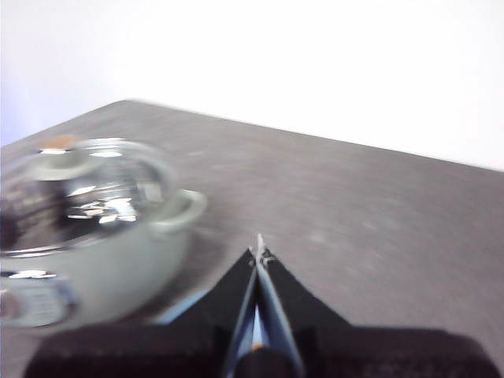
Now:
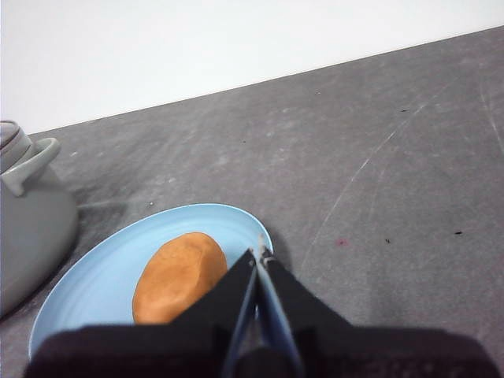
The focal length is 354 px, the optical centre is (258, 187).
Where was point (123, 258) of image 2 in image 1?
hidden
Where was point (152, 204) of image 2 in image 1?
hidden
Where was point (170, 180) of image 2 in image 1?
[267, 236]
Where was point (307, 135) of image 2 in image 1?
[406, 251]
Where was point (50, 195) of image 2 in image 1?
[178, 237]
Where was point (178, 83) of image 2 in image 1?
[302, 117]
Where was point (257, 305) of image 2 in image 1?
on the gripper
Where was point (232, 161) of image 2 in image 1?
[327, 243]
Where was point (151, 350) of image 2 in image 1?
on the gripper
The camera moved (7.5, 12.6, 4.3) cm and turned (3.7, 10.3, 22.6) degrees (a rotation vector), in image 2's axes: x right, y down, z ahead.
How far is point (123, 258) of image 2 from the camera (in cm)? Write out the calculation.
In image 1: hidden, so can't triangulate
Depth by eye ≈ 34.7 cm
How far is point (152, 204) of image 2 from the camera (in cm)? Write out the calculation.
In image 1: hidden, so can't triangulate
Depth by eye ≈ 44.6 cm
